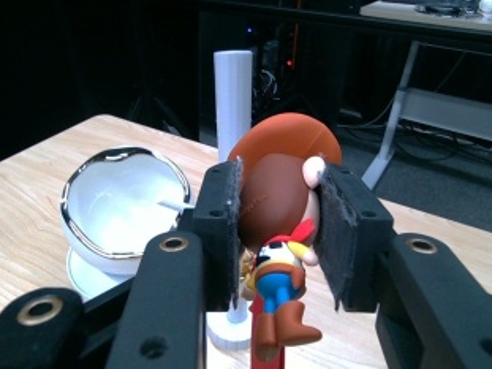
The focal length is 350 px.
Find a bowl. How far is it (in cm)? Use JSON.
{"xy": [125, 197], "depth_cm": 40.0}
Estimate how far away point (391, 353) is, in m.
0.07
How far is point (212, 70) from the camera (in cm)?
160.7
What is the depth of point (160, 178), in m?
0.39
